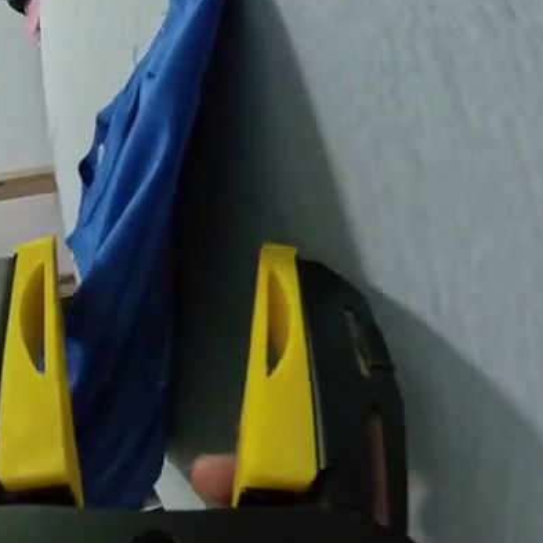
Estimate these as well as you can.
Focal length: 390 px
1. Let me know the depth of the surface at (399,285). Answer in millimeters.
166 millimeters
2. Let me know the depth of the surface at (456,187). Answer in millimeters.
136 millimeters
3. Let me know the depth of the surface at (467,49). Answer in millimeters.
116 millimeters
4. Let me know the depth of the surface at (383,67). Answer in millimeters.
145 millimeters
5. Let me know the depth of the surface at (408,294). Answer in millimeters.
164 millimeters
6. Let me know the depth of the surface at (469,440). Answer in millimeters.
148 millimeters
